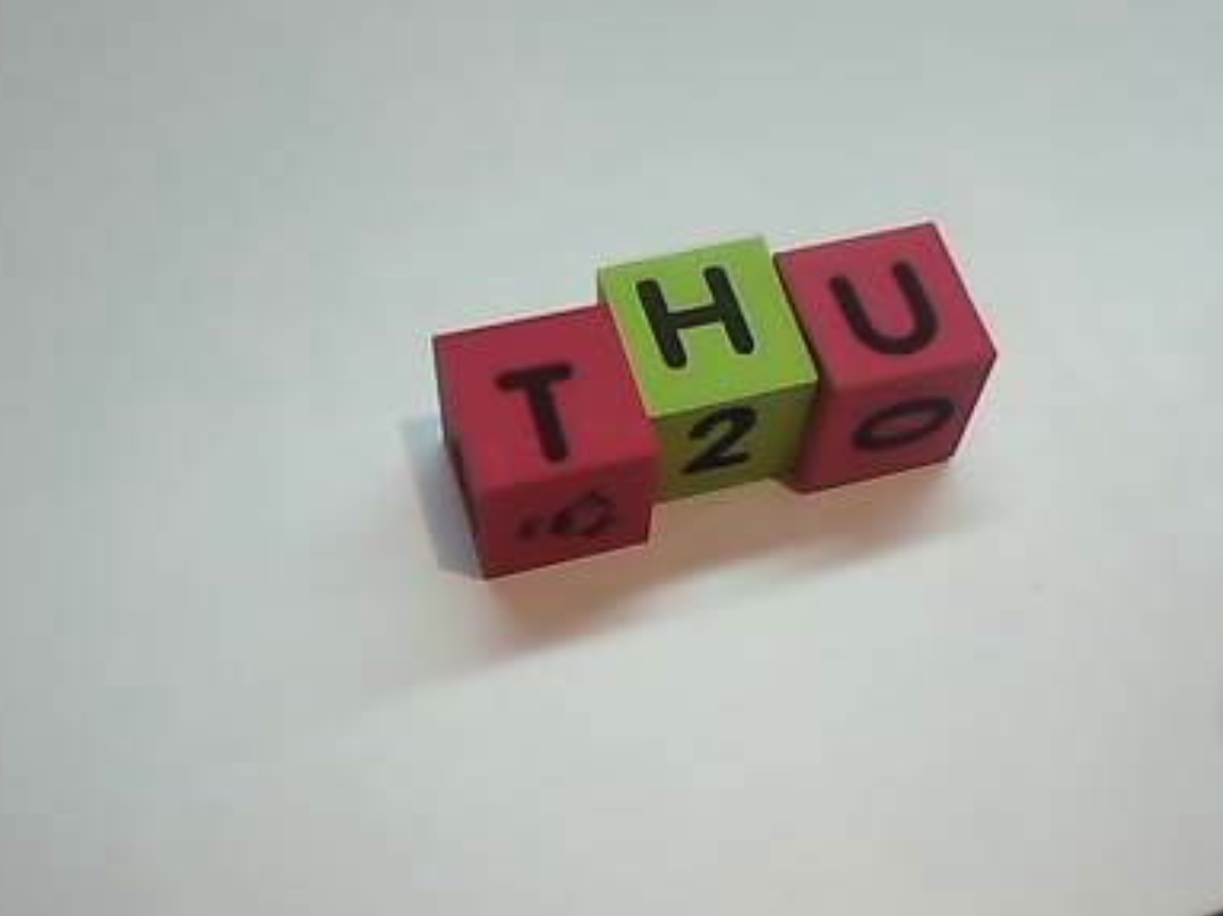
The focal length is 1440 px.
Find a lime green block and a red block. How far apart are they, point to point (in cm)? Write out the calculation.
Lime green block: at (707, 323), depth ~ 40.4 cm
Red block: at (882, 307), depth ~ 41.0 cm
Offset across the image ~ 5.0 cm
Depth offset = 41.0 - 40.4 = 0.6 cm
Distance = sqrt(offset across the image**2 + depth offset**2) = sqrt(5.0**2 + 0.6**2) = 5.0 cm
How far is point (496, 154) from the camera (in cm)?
48.5
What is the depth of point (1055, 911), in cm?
39.3
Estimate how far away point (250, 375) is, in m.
0.441
